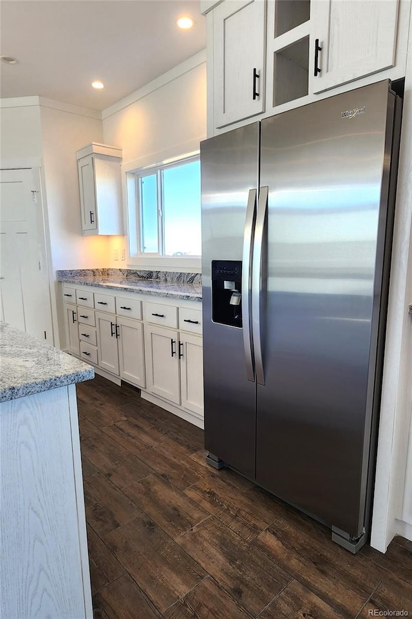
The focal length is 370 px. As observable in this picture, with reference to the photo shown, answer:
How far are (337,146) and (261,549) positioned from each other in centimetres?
166

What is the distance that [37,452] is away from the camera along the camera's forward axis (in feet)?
3.23

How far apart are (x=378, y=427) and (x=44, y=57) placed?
3520 millimetres

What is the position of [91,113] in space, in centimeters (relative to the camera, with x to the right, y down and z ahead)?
(-128, -220, 411)

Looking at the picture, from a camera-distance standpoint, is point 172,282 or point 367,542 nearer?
point 367,542

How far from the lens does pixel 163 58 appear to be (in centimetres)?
297

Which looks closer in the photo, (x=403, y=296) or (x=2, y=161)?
(x=403, y=296)

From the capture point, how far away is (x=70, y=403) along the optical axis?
1.03 meters

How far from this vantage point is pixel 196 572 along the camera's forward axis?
4.77 ft

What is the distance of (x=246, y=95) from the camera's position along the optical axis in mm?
1748

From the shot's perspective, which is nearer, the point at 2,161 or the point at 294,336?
the point at 294,336

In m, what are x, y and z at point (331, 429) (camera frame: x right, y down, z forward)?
(0.51, 0.49, 1.50)

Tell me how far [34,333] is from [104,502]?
9.38ft

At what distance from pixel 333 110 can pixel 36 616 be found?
189 centimetres

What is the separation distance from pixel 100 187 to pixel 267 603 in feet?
12.1

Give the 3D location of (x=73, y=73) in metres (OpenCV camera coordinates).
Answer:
(-1.17, -2.07, 3.21)

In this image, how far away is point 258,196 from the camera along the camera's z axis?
5.36ft

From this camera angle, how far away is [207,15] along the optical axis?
1.90 m

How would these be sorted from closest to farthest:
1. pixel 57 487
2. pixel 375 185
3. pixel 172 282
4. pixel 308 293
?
pixel 57 487 < pixel 375 185 < pixel 308 293 < pixel 172 282

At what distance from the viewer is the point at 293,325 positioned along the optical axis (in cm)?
158

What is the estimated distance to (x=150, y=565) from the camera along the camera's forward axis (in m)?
1.49

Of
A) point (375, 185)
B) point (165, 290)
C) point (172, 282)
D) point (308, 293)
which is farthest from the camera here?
point (172, 282)

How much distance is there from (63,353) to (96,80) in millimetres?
3173
